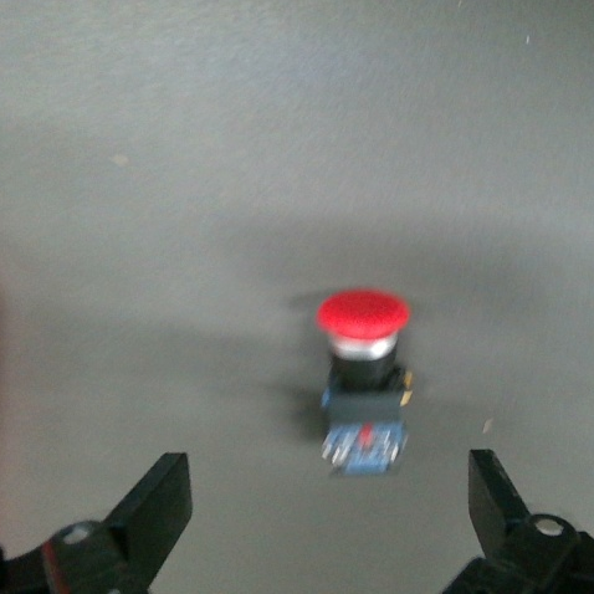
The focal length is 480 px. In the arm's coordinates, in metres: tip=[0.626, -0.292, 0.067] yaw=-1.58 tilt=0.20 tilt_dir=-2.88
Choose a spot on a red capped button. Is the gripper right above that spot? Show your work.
Red capped button: at (364, 372)
Going straight down, the gripper lands at: (331, 414)
Gap right in the image ≈ 0.015 m
Gap up in the image ≈ 0.018 m
Image right, in the arm's axes = (cos(yaw), sin(yaw)) = (cos(-1.58), sin(-1.58)) = (-0.009, -1.000)
Image up, in the arm's axes = (-sin(yaw), cos(yaw)) = (1.000, -0.009)
Move = gap right × image right + gap up × image up = 0.015 × (-0.009, -1.000) + 0.018 × (1.000, -0.009) = (0.018, -0.015) m
New position = tip + move = (0.626, -0.292) + (0.018, -0.015) = (0.644, -0.307) m
Length of the move = √(0.018² + (-0.015)²) = 0.023 m
Lined up (within 0.02 m)? 0.023 ≥ 0.02, so no
